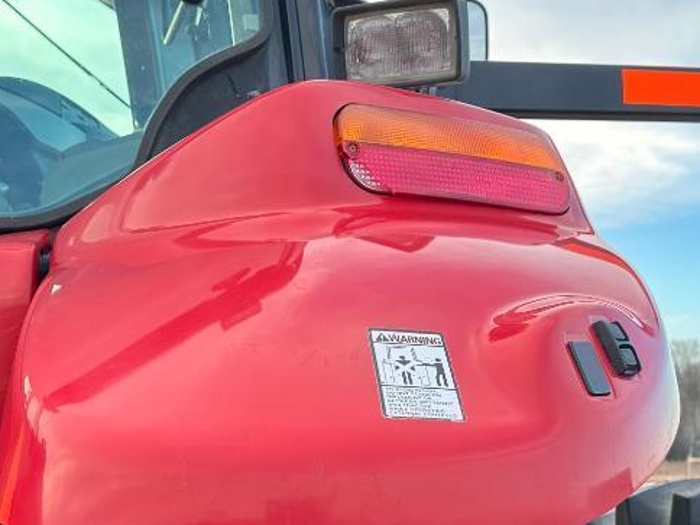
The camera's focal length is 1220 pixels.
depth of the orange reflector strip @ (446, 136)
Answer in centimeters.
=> About 121 centimeters.
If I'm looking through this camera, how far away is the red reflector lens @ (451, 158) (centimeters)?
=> About 120 centimeters.
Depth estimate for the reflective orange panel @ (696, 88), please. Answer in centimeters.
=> About 178 centimeters.
